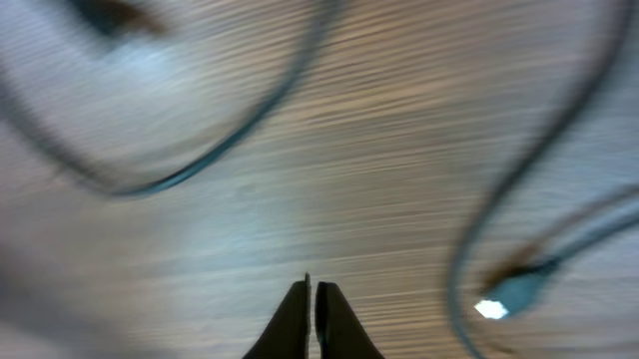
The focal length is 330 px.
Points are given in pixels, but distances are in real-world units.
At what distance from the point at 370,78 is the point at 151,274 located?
0.192m

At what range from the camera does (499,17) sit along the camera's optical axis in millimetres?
126

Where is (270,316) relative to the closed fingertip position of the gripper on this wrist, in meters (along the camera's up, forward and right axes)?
(-0.063, 0.134, -0.033)

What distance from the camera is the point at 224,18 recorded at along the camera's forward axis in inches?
5.37

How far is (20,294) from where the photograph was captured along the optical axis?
246 mm

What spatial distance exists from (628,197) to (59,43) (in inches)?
11.09

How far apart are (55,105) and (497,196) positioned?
231 mm

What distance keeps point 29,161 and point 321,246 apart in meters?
0.175

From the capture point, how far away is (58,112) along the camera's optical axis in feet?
0.544

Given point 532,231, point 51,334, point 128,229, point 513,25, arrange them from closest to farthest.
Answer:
point 513,25 → point 532,231 → point 128,229 → point 51,334

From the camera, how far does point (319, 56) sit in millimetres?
140

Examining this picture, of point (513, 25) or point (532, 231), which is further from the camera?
point (532, 231)

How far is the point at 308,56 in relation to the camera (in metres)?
0.141

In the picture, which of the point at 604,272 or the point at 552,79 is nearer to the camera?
the point at 552,79

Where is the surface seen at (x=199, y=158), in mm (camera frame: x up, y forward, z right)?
(11, 171, -62)

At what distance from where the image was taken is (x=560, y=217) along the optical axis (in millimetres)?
167

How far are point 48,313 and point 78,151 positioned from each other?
0.547 feet

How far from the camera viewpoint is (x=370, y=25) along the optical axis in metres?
0.132

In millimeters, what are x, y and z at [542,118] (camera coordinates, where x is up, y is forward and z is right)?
(27, 143, 101)

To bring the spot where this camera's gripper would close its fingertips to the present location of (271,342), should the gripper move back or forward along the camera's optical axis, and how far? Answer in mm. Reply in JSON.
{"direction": "back", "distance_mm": 35}

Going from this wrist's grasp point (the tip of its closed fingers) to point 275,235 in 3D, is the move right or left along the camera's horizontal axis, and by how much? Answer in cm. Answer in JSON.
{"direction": "left", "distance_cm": 2.4}

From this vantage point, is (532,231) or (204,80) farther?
(532,231)

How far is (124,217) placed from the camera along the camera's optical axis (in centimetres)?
19.7

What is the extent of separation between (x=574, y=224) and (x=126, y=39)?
0.239 meters

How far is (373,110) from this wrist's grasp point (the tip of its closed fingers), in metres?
0.090

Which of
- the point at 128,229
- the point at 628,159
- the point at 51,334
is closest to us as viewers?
the point at 628,159

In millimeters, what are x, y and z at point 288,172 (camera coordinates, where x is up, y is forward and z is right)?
(3, 170, -15)
